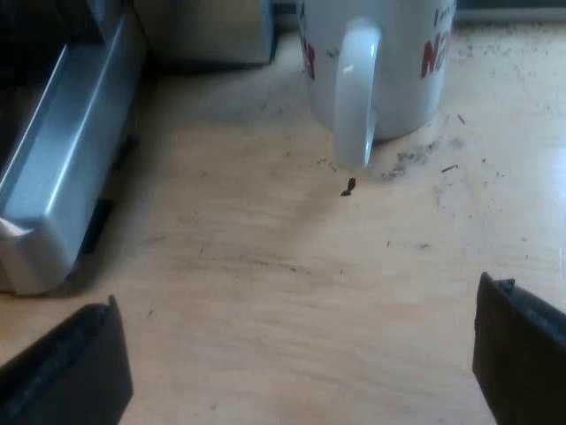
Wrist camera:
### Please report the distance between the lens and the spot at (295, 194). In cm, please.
30.4 cm

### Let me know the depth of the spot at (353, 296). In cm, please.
26.5 cm

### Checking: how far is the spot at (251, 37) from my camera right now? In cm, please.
34.4 cm

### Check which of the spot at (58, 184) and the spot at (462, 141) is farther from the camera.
the spot at (462, 141)

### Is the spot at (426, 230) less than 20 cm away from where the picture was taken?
no

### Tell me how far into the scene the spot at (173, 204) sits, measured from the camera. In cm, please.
31.0 cm

